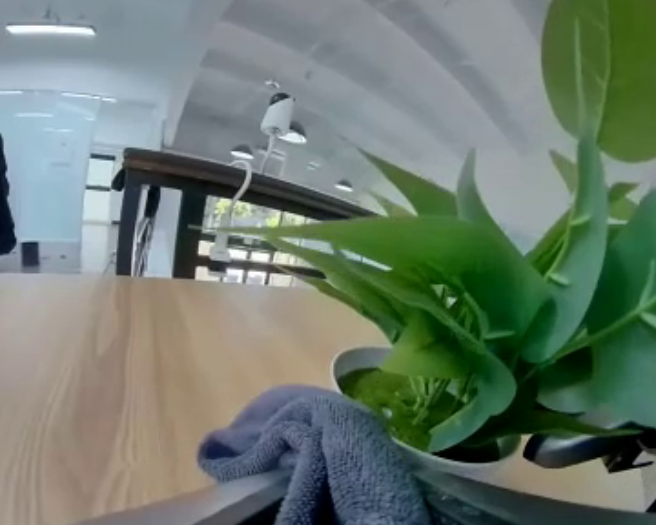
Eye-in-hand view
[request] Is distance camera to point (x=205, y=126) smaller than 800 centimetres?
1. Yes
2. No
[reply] 1
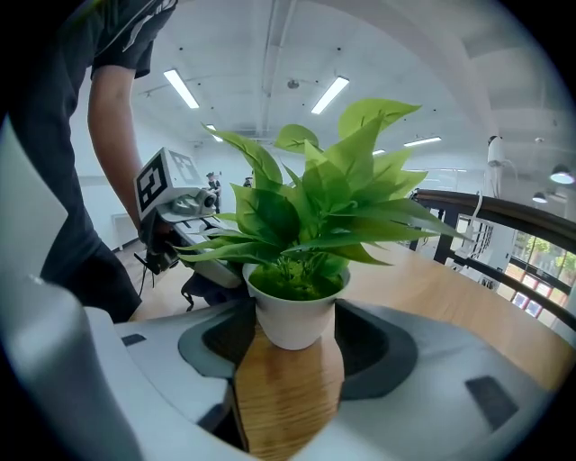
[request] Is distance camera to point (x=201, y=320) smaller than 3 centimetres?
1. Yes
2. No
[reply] 2
